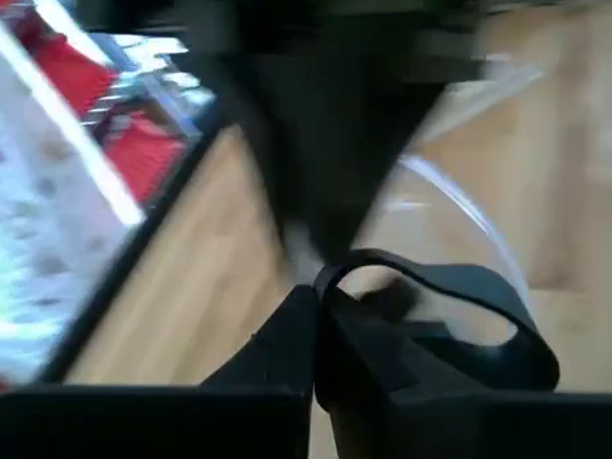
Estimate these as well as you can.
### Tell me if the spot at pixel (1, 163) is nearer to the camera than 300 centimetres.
yes

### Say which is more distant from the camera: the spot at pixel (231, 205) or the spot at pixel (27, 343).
the spot at pixel (27, 343)

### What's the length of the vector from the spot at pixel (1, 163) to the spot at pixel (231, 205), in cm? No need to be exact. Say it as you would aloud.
one hundred seven centimetres

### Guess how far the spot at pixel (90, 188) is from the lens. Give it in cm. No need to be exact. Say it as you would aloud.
one hundred thirty-three centimetres

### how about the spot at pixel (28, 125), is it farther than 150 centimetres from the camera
no

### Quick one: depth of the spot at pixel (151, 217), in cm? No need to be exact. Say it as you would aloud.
fifty centimetres

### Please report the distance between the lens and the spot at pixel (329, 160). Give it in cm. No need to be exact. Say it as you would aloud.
eleven centimetres

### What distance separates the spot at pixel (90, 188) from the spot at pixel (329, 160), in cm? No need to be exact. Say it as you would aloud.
one hundred forty-one centimetres

